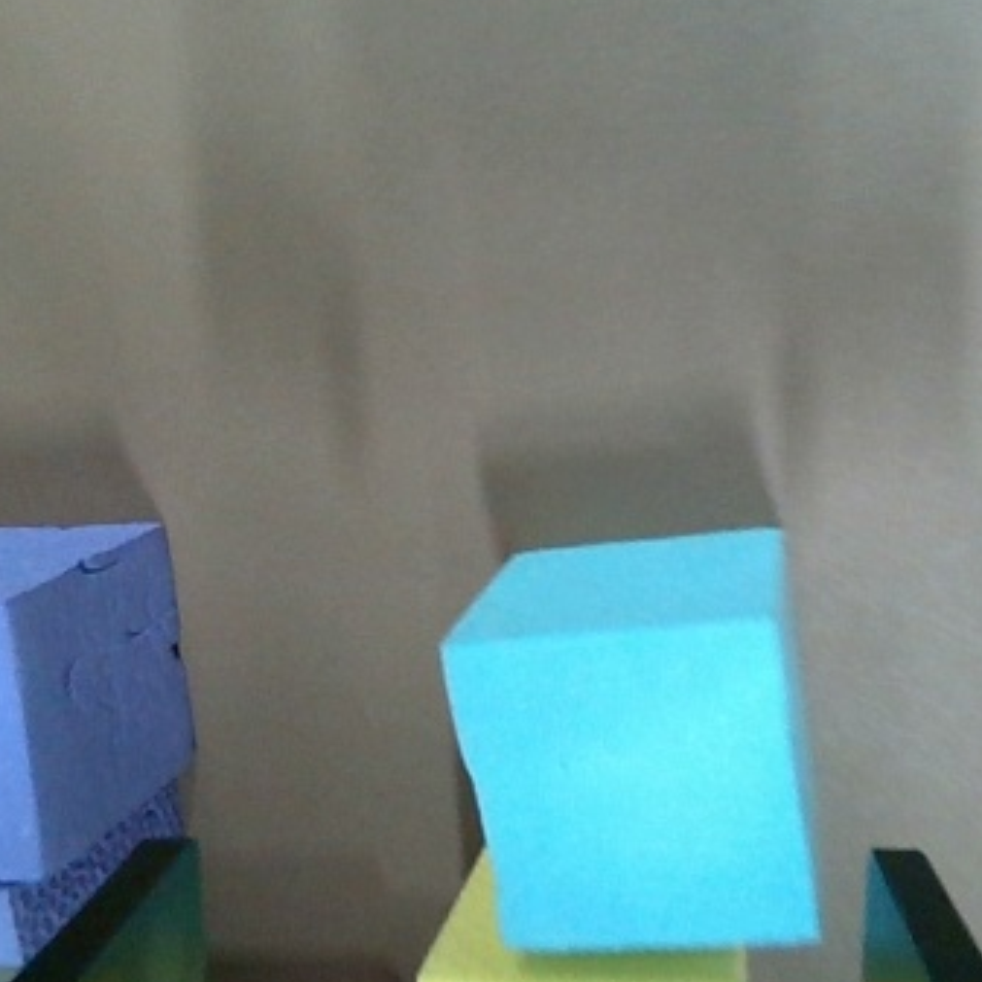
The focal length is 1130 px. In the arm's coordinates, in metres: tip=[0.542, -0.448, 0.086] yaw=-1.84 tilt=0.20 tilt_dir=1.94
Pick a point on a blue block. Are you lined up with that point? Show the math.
Blue block: pixel (627, 706)
Spot straight below the gripper: (553, 860)
Offset right in the picture ~ 0.012 m
Offset up in the picture ~ 0.026 m
Picture right, in the arm's axes = (cos(yaw), sin(yaw)) = (cos(-1.84), sin(-1.84)) = (-0.266, -0.964)
Picture up, in the arm's axes = (-sin(yaw), cos(yaw)) = (0.964, -0.266)
Move = offset right * picture right + offset up * picture up = 0.012 * (-0.266, -0.964) + 0.026 * (0.964, -0.266) = (0.022, -0.018) m
New position = tip + move = (0.542, -0.448) + (0.022, -0.018) = (0.564, -0.466) m
Distance to move = sqrt(0.022**2 + (-0.018)**2) = 0.028 m
Lined up (within 0.02 m)? 0.028 >= 0.02, so no
